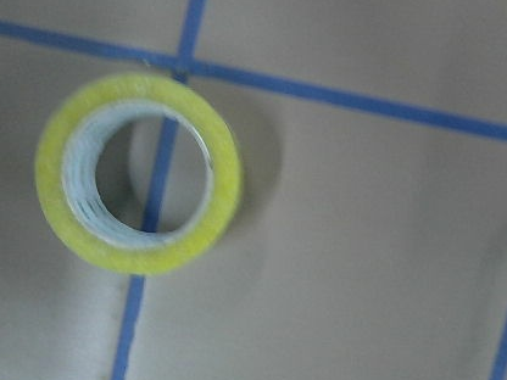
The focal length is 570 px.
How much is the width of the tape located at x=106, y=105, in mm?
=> Around 111 millimetres across.
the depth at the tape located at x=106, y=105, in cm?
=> Its depth is about 30.2 centimetres.
